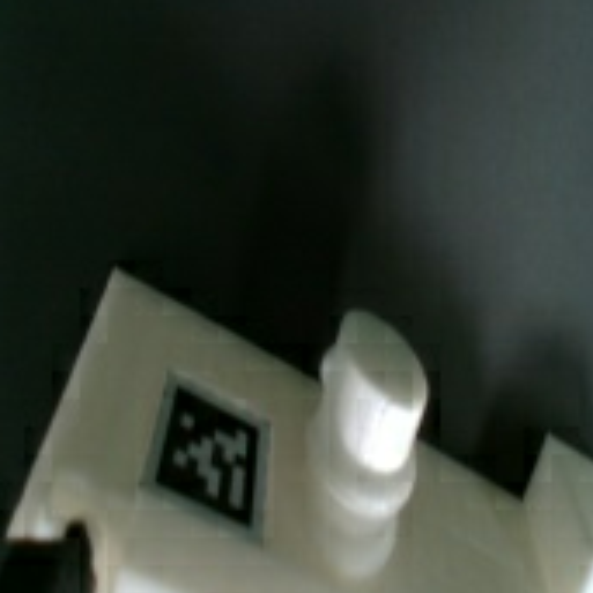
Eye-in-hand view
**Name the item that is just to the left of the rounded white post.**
A black-and-white square marker

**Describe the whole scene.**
A pale, off-white object with a flat face fills the lower part of the view, carrying a black-and-white square marker and a rounded white post. Behind it is a dark, plain surface with soft shadows. The image is somewhat blurry, and a small dark shape shows at the bottom left corner.

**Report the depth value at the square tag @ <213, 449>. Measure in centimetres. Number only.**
12.0

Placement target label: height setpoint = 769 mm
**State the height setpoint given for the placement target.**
The height setpoint is 769 mm.

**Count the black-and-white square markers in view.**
One marker

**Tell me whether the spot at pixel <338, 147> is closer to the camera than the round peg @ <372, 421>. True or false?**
false

